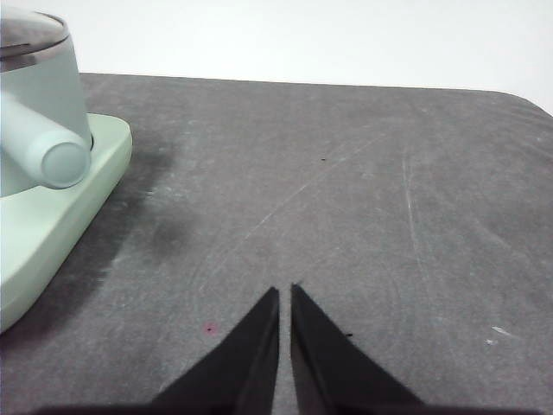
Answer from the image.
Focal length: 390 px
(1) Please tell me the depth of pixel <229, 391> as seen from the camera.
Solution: 7.0 centimetres.
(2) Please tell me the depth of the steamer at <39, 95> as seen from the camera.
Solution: 25.5 centimetres.
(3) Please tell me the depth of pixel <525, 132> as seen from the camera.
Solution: 55.6 centimetres.
